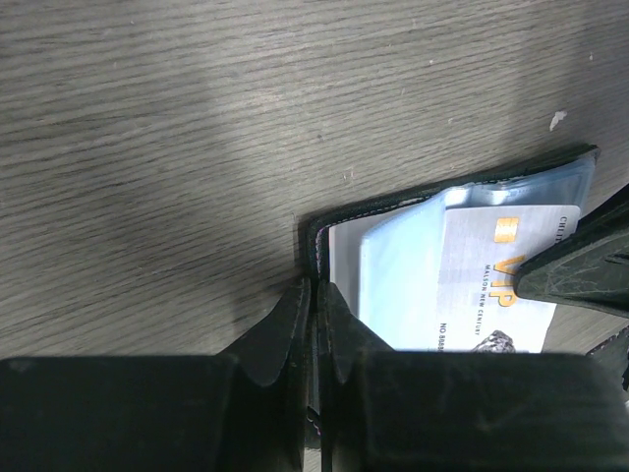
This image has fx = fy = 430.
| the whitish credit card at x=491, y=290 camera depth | 185 mm |
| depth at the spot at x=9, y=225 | 102 mm |
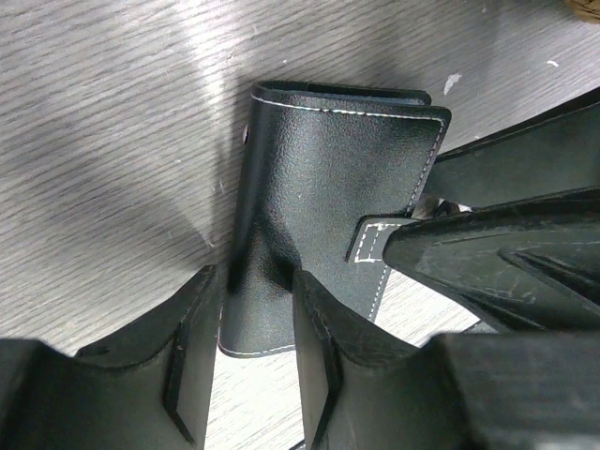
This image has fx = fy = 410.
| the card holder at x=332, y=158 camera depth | 133 mm |
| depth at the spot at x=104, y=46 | 99 mm |
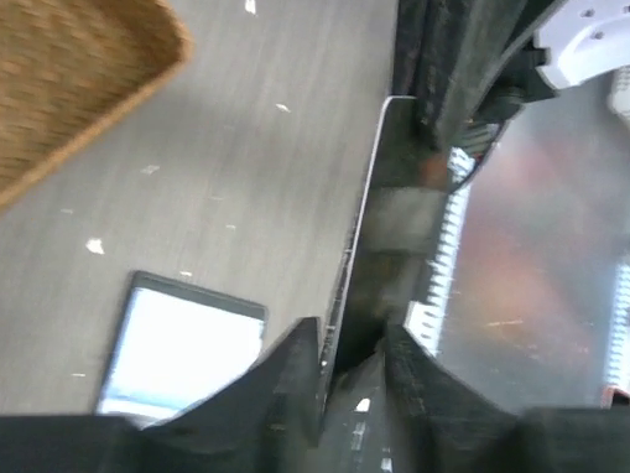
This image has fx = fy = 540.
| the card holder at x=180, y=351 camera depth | 379 mm |
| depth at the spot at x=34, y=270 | 343 mm |
